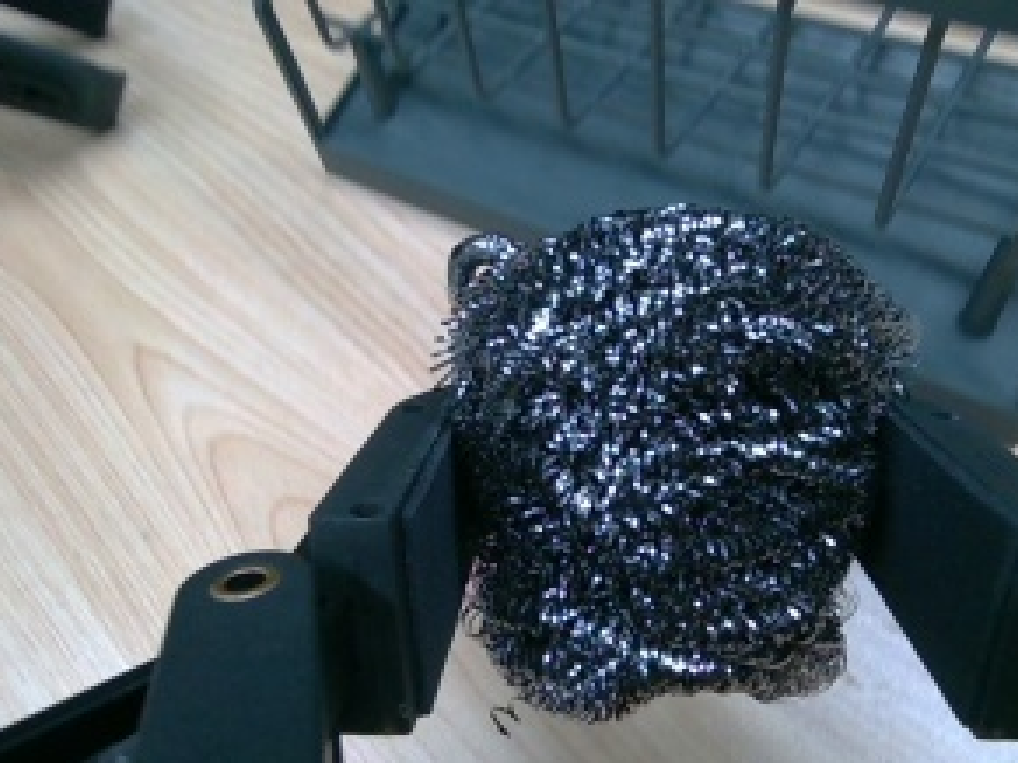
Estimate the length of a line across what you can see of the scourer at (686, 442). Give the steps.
Physical span ≈ 5.2 cm
Edge pixels: (668, 208), (705, 686)
Span in pixels = √((705 − 668)² + (686 − 208)²) = 479 px
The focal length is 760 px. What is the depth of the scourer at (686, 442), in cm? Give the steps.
Distance from the camera = focal length × physical span ÷ span in pixels = 760 × 5.2 ÷ 479 = 8.3 cm
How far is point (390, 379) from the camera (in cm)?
20.8
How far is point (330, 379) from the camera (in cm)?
21.0
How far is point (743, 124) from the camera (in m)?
0.220
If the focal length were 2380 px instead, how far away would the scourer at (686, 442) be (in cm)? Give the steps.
Distance from the camera = focal length × physical span ÷ span in pixels = 2380 × 5.2 ÷ 479 = 25.8 cm
